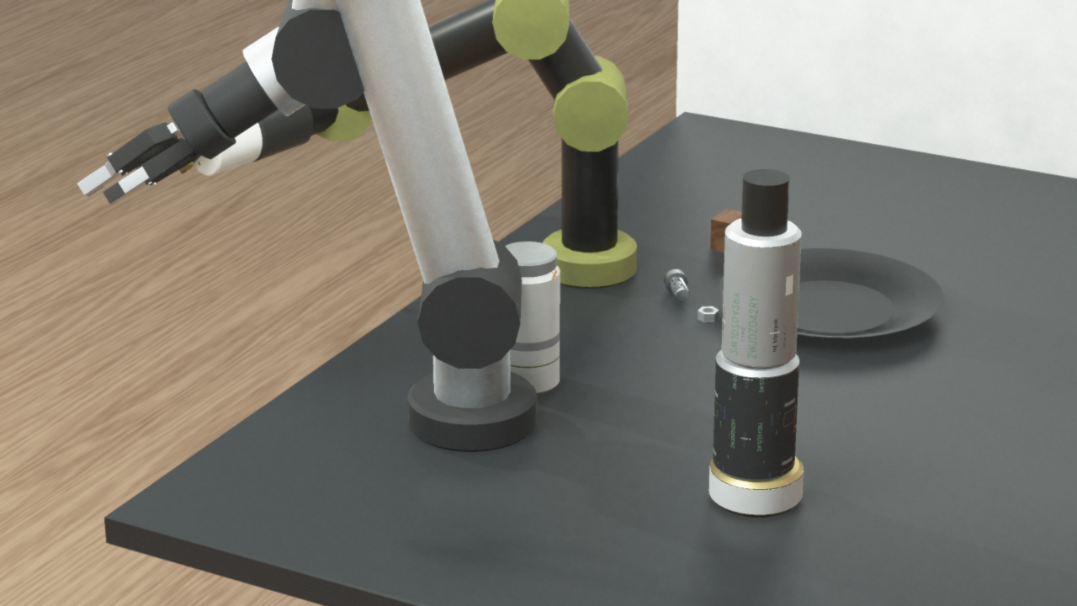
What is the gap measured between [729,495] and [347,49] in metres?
0.53

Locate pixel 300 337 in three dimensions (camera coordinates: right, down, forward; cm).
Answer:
(-41.8, 6.1, 425.5)

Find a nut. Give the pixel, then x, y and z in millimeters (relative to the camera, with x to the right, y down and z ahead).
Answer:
(708, 314), at (180, 12, 2563)

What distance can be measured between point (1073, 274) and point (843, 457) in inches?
20.92

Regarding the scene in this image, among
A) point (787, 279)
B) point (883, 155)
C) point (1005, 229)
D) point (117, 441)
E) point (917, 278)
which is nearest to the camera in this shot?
point (787, 279)

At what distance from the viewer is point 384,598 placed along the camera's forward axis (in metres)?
2.06

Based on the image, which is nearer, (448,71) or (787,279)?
(787,279)

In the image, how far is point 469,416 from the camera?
7.508 feet

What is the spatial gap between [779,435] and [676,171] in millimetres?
879

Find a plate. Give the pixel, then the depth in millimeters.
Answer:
(861, 294), 2625 millimeters

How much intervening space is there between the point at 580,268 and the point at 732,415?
528mm

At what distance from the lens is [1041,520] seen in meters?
2.17

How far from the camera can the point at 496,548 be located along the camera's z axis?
212.9cm

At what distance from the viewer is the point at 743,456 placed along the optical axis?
7.066ft

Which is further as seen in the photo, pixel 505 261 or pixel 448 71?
pixel 448 71

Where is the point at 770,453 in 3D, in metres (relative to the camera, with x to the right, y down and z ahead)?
(0.206, 0.134, 2.152)

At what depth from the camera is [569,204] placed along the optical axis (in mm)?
2641

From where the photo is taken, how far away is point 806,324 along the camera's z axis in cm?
255.3

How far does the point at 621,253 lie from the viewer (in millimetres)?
2651
